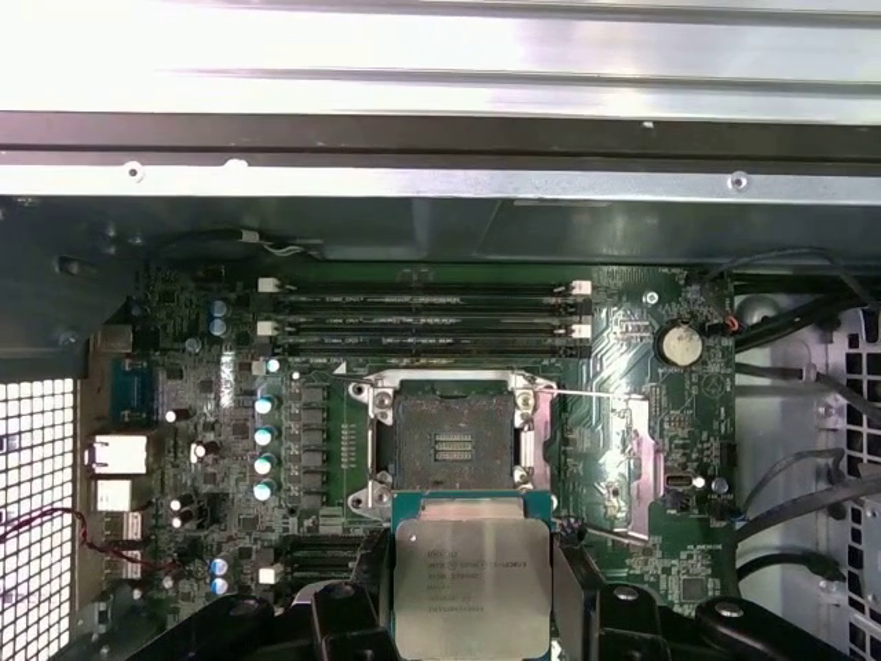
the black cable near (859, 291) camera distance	26 cm
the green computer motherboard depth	27 cm
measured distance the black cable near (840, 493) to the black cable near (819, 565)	10 cm
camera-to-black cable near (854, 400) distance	27 cm
